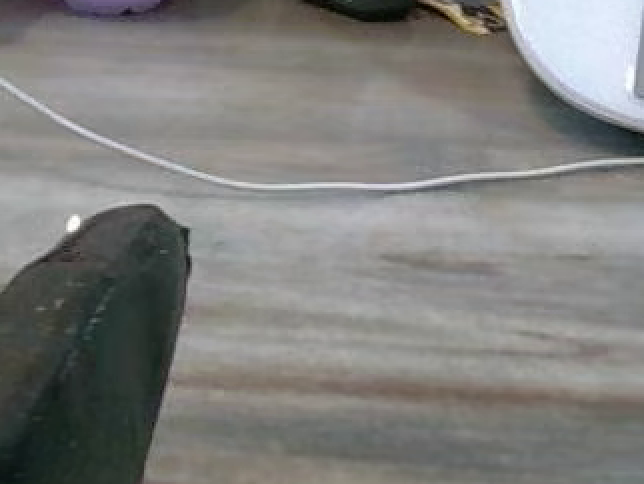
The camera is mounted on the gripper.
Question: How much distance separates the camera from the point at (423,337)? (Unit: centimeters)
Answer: 26.8 cm

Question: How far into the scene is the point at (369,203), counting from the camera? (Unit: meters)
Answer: 0.344 m

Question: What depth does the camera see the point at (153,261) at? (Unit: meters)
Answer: 0.088 m

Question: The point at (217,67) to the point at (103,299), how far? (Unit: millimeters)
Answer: 415 mm

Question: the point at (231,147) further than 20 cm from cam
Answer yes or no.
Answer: yes

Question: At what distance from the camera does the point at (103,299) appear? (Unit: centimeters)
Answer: 7.4 cm

